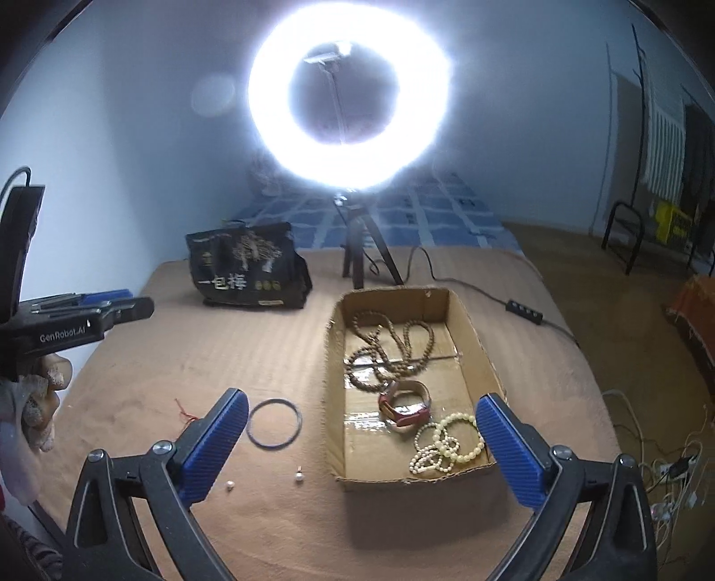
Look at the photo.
Hey, which is nearer the camera, the black printed bag seen at x=246, y=272 or the cardboard box seen at x=465, y=324?
the cardboard box

hey which is further back, the black tripod seen at x=357, y=255 or point x=558, y=406
the black tripod seen at x=357, y=255

Give me the range from the camera to the red-strapped watch seen at x=404, y=404. Give it in millimetres.
314 millimetres

At what distance from the camera does point x=533, y=125 appear (millimetres)?
1138 millimetres

By how much does the camera's distance to point x=393, y=195 exceed its distance to point x=408, y=122 (millimetres)?
736 millimetres

What's the distance from my viewpoint to point x=388, y=477 (millimetres)?
244 millimetres

Please verify whether the lens is less than 90 millimetres from point x=394, y=504. Write 1 for yes and 0 for no.
0

Compute the norm of the vector from the black tripod seen at x=357, y=255 to the cardboard box seen at x=465, y=324. Give it in millimetres.
195 millimetres

